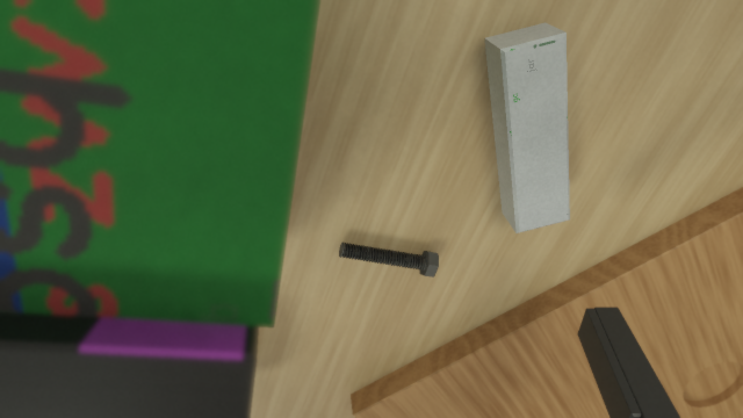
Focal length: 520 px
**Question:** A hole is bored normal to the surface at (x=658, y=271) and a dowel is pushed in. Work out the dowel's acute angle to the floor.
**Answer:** About 90°.

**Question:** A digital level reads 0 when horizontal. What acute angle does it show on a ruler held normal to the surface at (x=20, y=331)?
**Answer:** About 18°.

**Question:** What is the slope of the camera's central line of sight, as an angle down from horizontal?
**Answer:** About 59°.

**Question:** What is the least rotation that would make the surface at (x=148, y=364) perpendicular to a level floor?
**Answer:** About 72°.

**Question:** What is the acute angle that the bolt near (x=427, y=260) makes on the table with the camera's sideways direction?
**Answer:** About 16°.

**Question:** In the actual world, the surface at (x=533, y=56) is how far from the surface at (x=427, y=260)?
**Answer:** About 0.069 m.

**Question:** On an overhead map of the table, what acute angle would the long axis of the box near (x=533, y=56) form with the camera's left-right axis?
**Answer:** About 78°.

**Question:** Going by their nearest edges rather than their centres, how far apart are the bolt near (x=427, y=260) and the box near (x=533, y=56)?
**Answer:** About 0.024 m.

